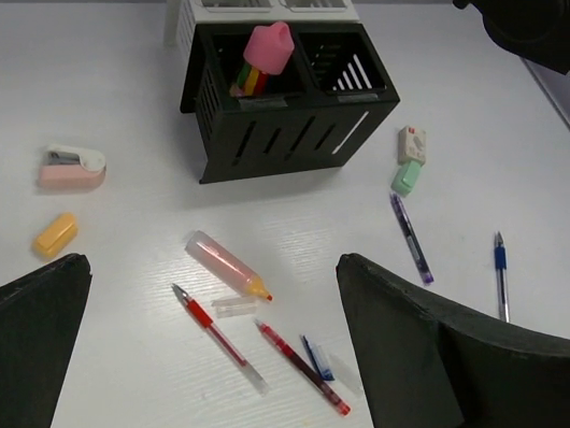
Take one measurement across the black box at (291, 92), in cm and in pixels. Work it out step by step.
Real size ≈ 23.3 cm
Opposite edges: (181, 106), (390, 80)
Size in the image = sqrt((390 - 181)^2 + (106 - 80)^2) = 211 px
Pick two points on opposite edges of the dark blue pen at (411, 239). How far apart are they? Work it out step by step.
Real size ≈ 12.1 cm
Opposite edges: (392, 191), (429, 284)
Size in the image = sqrt((429 - 392)^2 + (284 - 191)^2) = 100 px
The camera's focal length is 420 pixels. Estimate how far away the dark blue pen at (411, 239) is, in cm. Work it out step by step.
Depth = focal length * real size / size in the image = 420 * 12.1 / 100 = 50.8 cm
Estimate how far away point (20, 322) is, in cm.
10.3
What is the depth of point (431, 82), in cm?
64.2
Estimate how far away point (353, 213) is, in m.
0.50
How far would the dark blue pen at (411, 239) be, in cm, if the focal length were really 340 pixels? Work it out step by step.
Depth = focal length * real size / size in the image = 340 * 12.1 / 100 = 41.1 cm
